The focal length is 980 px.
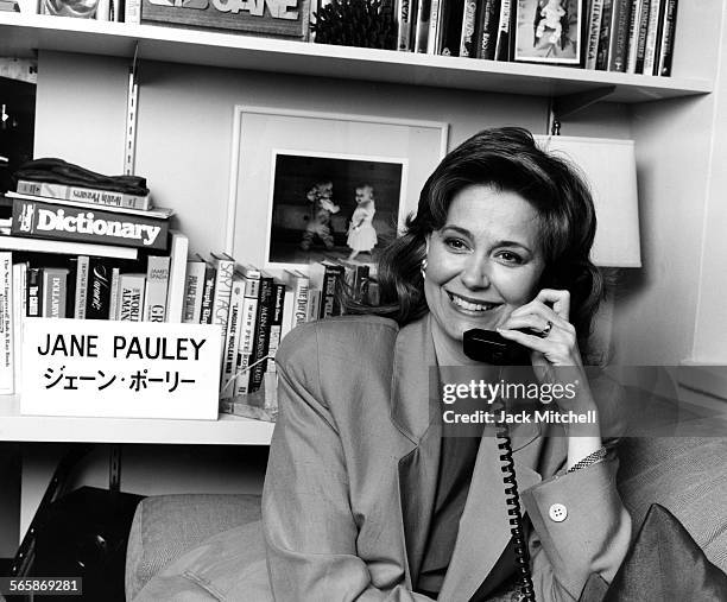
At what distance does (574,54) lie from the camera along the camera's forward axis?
2031mm

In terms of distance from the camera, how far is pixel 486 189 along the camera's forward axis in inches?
54.6

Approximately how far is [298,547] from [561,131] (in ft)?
4.42

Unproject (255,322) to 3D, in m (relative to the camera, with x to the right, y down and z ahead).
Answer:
(-0.21, 0.04, 1.89)

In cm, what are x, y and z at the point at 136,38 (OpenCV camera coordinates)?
(-41, -47, 177)

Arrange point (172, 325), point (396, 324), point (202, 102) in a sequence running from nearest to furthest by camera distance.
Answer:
point (396, 324), point (172, 325), point (202, 102)

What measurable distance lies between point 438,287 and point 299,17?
76 centimetres

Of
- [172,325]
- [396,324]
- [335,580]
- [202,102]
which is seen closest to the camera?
[335,580]

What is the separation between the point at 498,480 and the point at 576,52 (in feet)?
3.47

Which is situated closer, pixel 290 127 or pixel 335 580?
pixel 335 580

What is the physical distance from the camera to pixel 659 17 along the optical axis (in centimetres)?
210

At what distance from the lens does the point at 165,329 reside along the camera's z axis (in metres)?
1.75

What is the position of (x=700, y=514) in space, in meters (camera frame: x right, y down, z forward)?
(0.41, 0.26, 1.20)

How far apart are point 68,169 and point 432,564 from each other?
3.15 feet

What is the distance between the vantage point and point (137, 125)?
6.72 ft

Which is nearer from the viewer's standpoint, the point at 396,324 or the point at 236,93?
the point at 396,324

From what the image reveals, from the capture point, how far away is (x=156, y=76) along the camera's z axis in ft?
6.72

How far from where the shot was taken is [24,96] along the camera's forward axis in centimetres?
199

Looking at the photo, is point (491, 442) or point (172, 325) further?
point (172, 325)

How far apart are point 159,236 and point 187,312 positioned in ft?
0.51

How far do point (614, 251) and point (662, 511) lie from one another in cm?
108

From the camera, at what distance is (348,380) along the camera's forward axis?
4.43 ft

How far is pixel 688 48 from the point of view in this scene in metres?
2.07
